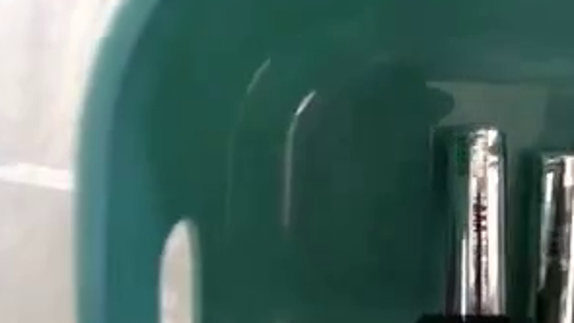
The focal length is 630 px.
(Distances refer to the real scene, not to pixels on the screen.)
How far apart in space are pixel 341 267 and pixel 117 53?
0.051 metres

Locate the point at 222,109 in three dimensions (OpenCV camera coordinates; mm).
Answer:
(-10, -8, 113)

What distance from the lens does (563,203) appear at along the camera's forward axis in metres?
0.102

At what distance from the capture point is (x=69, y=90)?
0.385 ft

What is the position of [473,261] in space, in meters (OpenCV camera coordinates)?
(0.031, 0.017, 0.101)

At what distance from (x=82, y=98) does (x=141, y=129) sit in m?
0.015

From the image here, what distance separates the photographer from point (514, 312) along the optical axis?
10.4 centimetres

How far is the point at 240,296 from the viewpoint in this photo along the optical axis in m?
0.116

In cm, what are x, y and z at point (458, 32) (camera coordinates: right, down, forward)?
(3.0, -2.2, 10.9)

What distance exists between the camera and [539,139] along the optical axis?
0.107 metres

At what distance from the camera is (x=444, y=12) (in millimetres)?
109

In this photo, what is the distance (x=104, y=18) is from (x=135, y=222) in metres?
0.035

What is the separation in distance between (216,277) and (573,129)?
0.226ft

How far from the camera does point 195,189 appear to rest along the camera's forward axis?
0.113 m

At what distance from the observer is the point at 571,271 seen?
3.98 inches

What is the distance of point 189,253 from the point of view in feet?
0.380

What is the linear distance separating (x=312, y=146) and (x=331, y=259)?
0.021m
